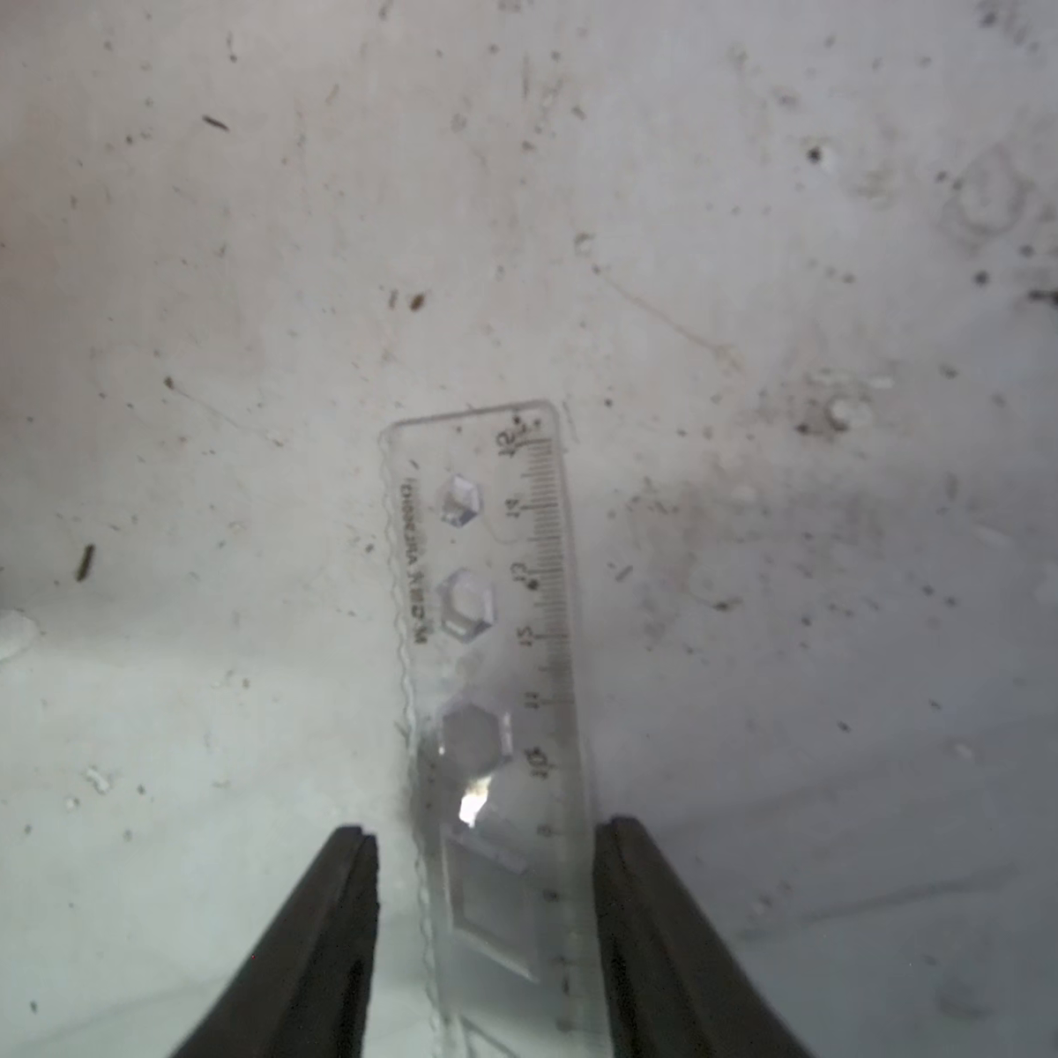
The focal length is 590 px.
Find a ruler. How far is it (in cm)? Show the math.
Position in the image: (476, 490)
Edge pixels: (409, 740), (579, 727)
Span in pixels = √((579 − 409)² + (740 − 727)²) = 170 px
Physical span ≈ 3.1 cm
Distance from the camera = focal length × physical span / span in pixels = 590 × 3.1 / 170 = 10.8 cm
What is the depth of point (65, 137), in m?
0.13
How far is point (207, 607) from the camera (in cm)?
12.0
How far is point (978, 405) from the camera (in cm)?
8.3
